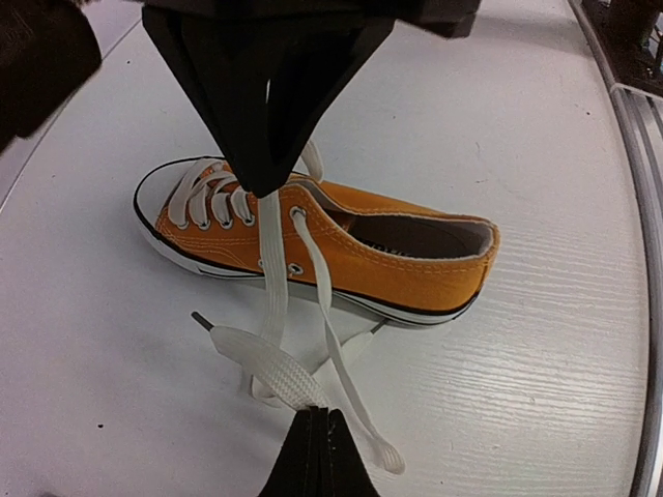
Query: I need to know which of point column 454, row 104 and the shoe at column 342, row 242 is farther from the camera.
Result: point column 454, row 104
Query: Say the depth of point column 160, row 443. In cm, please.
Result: 19.4cm
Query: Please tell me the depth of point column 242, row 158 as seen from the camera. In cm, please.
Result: 11.1cm
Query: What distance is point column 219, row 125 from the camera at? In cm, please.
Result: 9.7cm
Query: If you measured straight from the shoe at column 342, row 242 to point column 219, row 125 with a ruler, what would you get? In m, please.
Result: 0.086m
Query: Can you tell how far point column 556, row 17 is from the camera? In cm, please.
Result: 32.7cm
